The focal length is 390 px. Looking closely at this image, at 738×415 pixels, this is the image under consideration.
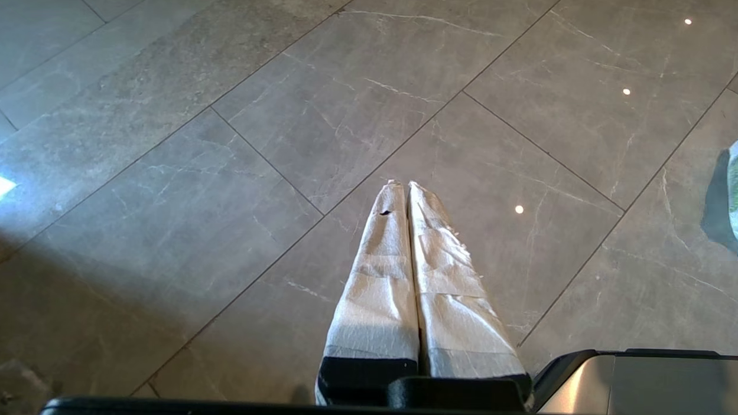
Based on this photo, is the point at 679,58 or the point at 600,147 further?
the point at 679,58

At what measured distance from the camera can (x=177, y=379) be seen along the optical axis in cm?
62.5

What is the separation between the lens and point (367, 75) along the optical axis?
0.861 m

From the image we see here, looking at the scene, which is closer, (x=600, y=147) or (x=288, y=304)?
(x=288, y=304)

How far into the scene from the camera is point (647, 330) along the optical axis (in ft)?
2.121

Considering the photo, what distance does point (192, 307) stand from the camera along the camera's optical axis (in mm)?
670

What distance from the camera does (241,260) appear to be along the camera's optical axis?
27.63 inches

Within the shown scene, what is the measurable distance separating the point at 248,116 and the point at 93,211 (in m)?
0.356

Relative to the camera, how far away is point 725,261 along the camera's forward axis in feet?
2.267

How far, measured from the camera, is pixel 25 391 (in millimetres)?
573

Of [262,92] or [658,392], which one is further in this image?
[262,92]

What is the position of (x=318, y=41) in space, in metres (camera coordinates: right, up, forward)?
(-0.119, 0.389, 0.902)

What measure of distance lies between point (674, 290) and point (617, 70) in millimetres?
492

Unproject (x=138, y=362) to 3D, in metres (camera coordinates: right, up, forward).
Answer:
(-0.389, -0.262, 0.637)

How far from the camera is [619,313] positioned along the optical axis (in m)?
0.658

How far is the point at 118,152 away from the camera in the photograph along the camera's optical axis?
79.5 cm

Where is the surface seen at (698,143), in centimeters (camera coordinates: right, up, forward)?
(67.7, 13.2, 78.7)

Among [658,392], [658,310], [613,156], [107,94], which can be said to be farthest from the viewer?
[107,94]

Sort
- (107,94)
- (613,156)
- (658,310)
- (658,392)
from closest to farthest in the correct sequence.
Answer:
(658,392) < (658,310) < (613,156) < (107,94)

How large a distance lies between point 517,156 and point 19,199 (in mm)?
999

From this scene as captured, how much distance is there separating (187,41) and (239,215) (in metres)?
0.481

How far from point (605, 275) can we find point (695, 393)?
0.320m

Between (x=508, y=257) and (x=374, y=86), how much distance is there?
458mm
